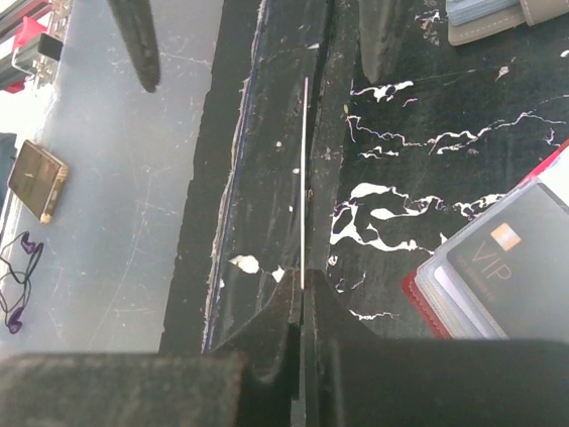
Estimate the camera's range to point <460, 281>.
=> About 7.7 inches.
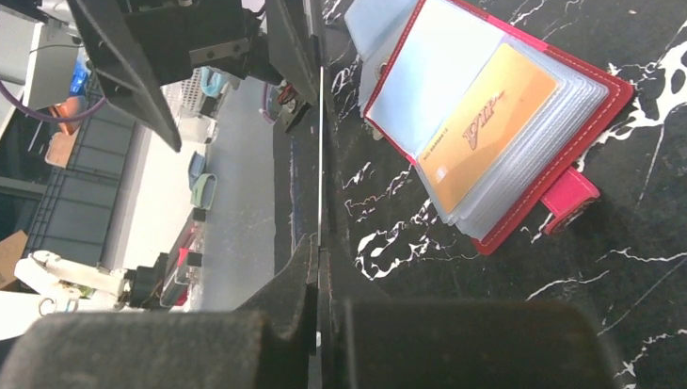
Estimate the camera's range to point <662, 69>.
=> About 6.8 inches.
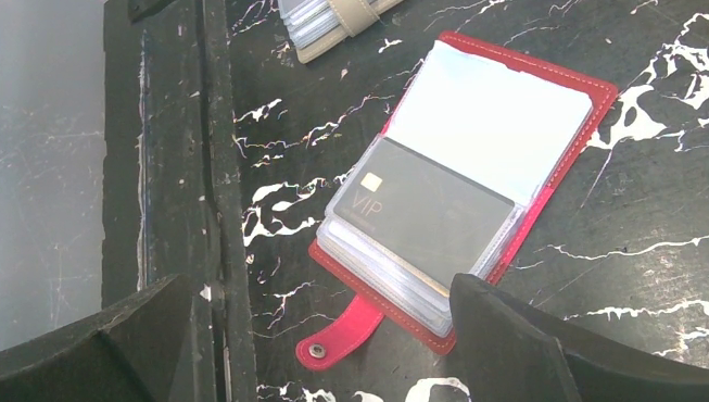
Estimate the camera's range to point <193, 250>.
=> About 13.9 inches.
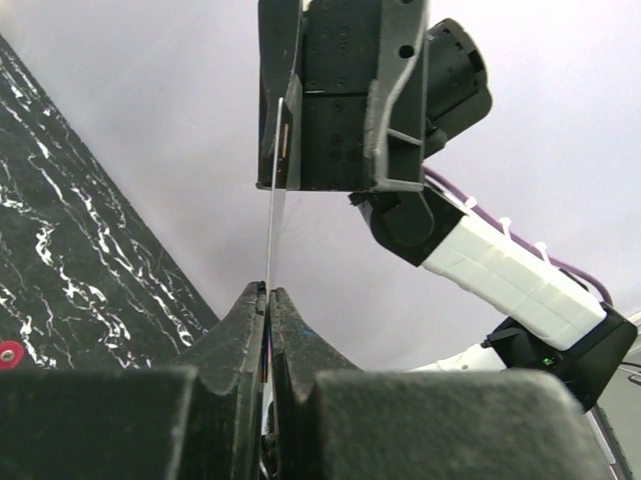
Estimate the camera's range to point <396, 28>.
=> About 8.0 inches.
